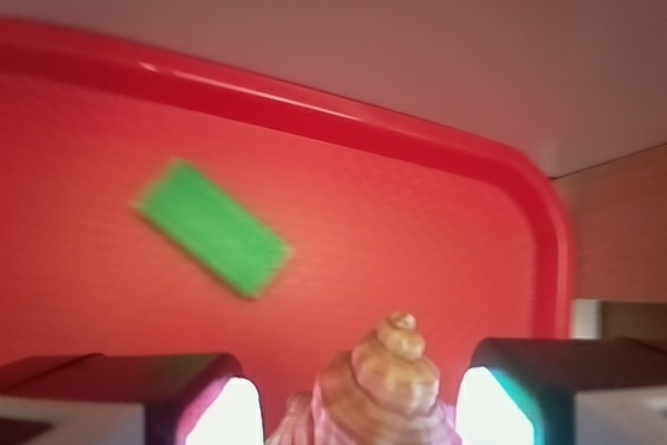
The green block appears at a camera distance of 165 mm.
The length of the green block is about 62 mm.
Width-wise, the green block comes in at 28 mm.
